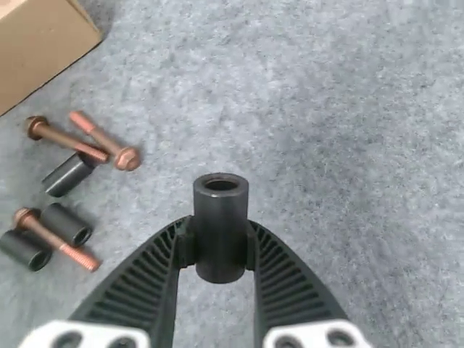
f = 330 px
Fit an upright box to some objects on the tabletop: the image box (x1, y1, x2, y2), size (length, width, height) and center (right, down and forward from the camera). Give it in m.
copper bolt: [70, 111, 141, 171], [0.075, 0.018, 0.015], [-0.100, -0.027, 0.258] m
copper bolt: [14, 208, 100, 272], [0.072, 0.015, 0.016], [-0.127, 0.049, 0.244] m
copper bolt: [25, 116, 109, 163], [0.072, 0.019, 0.015], [-0.128, -0.026, 0.262] m

